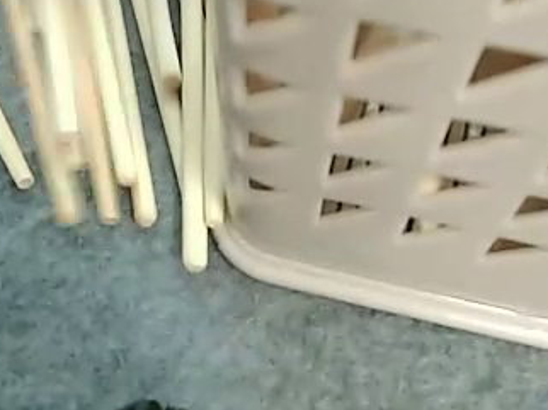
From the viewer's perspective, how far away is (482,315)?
0.165 m

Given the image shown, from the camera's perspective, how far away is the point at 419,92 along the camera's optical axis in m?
0.111

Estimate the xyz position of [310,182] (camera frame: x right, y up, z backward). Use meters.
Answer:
(0.007, 0.004, -0.140)

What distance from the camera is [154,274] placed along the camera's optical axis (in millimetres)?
175

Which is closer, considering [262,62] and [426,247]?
[262,62]

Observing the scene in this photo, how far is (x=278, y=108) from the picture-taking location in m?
0.124

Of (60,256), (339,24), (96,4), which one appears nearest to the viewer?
(339,24)

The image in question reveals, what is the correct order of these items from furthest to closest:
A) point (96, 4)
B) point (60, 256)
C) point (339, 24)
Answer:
point (96, 4) > point (60, 256) > point (339, 24)

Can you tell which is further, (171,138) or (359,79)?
(171,138)

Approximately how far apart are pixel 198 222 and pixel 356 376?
5.1cm

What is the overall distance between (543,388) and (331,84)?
89 mm

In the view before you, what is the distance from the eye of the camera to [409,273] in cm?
16.1

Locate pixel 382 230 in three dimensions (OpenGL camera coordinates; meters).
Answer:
(0.021, -0.005, -0.149)

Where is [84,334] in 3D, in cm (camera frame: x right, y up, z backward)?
(-4.2, -2.9, -16.7)

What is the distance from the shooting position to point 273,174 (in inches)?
5.59

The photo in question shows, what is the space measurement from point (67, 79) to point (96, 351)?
0.072 m

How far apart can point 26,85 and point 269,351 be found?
0.325ft

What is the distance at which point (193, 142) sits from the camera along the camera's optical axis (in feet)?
0.619

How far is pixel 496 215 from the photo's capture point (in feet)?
0.440

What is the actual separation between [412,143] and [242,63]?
0.029 meters

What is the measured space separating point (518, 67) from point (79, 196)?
0.113 metres

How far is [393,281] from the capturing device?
0.166 m

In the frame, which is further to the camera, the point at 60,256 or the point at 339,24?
the point at 60,256
